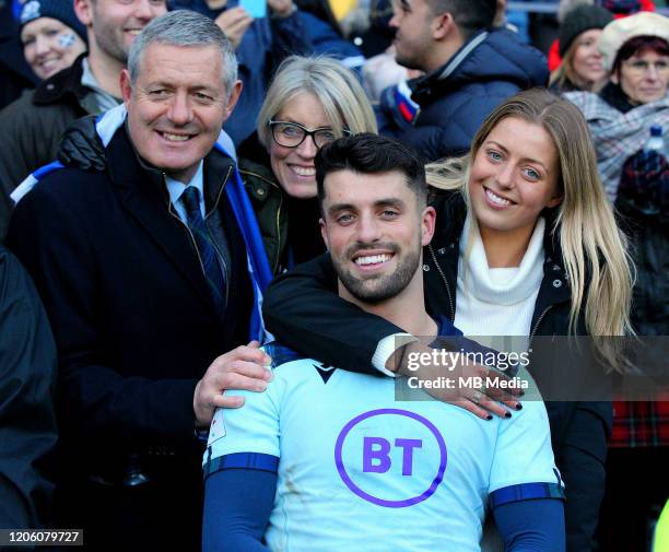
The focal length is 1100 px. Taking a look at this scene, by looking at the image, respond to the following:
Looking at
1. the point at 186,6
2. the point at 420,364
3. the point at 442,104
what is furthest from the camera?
the point at 186,6

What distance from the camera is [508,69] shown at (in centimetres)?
469

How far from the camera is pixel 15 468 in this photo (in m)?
3.43

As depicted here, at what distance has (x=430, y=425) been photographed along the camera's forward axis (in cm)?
329

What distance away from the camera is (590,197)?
392 centimetres

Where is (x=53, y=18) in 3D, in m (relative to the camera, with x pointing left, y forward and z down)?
(1.52, 5.93, -1.39)

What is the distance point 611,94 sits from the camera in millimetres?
5086

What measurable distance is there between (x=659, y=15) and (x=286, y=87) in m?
1.95

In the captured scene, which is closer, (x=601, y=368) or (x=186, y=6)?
(x=601, y=368)

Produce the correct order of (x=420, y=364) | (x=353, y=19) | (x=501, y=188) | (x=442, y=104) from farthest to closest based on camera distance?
1. (x=353, y=19)
2. (x=442, y=104)
3. (x=501, y=188)
4. (x=420, y=364)

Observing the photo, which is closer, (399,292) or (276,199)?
(399,292)

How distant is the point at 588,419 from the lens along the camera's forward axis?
3.74 metres

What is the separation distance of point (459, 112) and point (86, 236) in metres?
1.68

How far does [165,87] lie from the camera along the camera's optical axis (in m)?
3.88

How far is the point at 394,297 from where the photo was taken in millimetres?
3502

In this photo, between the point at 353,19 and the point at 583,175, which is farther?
the point at 353,19

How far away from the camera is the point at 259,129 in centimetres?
447

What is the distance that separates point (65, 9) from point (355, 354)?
3489 mm

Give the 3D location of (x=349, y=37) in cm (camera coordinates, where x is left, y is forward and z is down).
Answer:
(-10, 739, -160)

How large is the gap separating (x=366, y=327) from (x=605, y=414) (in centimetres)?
99

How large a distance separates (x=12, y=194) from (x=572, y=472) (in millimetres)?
2221

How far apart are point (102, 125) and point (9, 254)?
2.13 ft

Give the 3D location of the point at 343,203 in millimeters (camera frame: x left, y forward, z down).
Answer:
(-30, 3502, -230)
